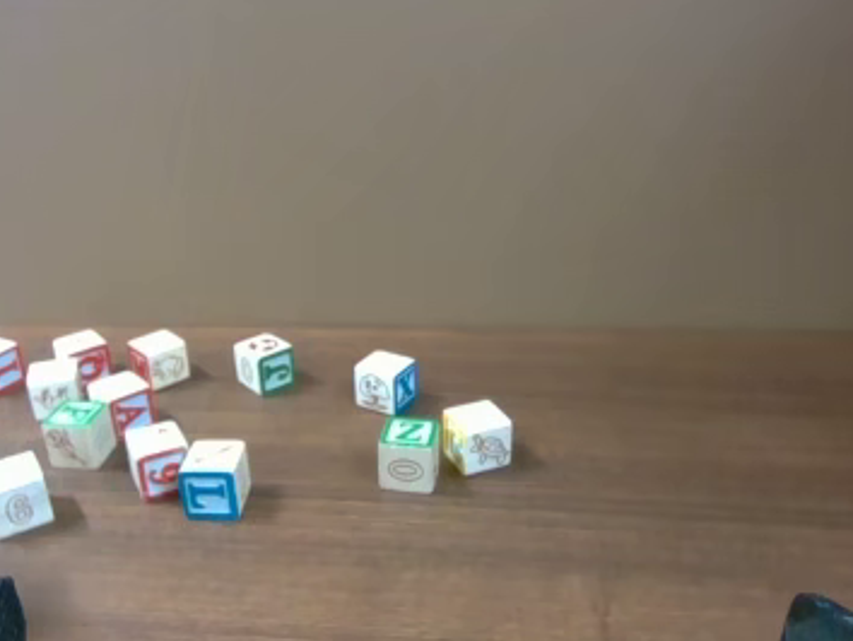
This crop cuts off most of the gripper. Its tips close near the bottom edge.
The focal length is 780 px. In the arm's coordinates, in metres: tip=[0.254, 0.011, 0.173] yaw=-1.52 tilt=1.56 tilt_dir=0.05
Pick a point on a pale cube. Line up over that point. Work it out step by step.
Pale cube: at (10, 480)
Where the gripper would land: below the image
Gap right in the image ≈ -0.205 m
Gap up in the image ≈ 0.261 m
Image right, in the arm's axes = (cos(yaw), sin(yaw)) = (cos(-1.52), sin(-1.52)) = (0.051, -0.999)
Image up, in the arm's axes = (-sin(yaw), cos(yaw)) = (0.999, 0.051)
Move = gap right × image right + gap up × image up = -0.205 × (0.051, -0.999) + 0.261 × (0.999, 0.051) = (0.250, 0.218) m
Goal = tip + move = (0.254, 0.011) + (0.250, 0.218) = (0.504, 0.229) m
Length of the move = √(0.250² + 0.218²) = 0.332 m
Already lined up (within 0.02 m)? 0.332 ≥ 0.02, so no
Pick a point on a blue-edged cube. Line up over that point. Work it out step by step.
Blue-edged cube: at (213, 471)
Where the gripper would land: below the image
Gap right in the image ≈ -0.101 m
Gap up in the image ≈ 0.268 m
Image right, in the arm's axes = (cos(yaw), sin(yaw)) = (cos(-1.52), sin(-1.52)) = (0.051, -0.999)
Image up, in the arm's axes = (-sin(yaw), cos(yaw)) = (0.999, 0.051)
Move = gap right × image right + gap up × image up = -0.101 × (0.051, -0.999) + 0.268 × (0.999, 0.051) = (0.263, 0.115) m
Goal = tip + move = (0.254, 0.011) + (0.263, 0.115) = (0.517, 0.126) m
Length of the move = √(0.263² + 0.115²) = 0.287 m
Already lined up (within 0.02 m)? 0.287 ≥ 0.02, so no
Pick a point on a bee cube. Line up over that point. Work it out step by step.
Bee cube: at (80, 432)
Where the gripper would land: below the image
Gap right in the image ≈ -0.191 m
Gap up in the image ≈ 0.317 m
Image right, in the arm's axes = (cos(yaw), sin(yaw)) = (cos(-1.52), sin(-1.52)) = (0.051, -0.999)
Image up, in the arm's axes = (-sin(yaw), cos(yaw)) = (0.999, 0.051)
Move = gap right × image right + gap up × image up = -0.191 × (0.051, -0.999) + 0.317 × (0.999, 0.051) = (0.307, 0.207) m
Goal = tip + move = (0.254, 0.011) + (0.307, 0.207) = (0.561, 0.218) m
Length of the move = √(0.307² + 0.207²) = 0.370 m
Already lined up (within 0.02 m)? 0.370 ≥ 0.02, so no
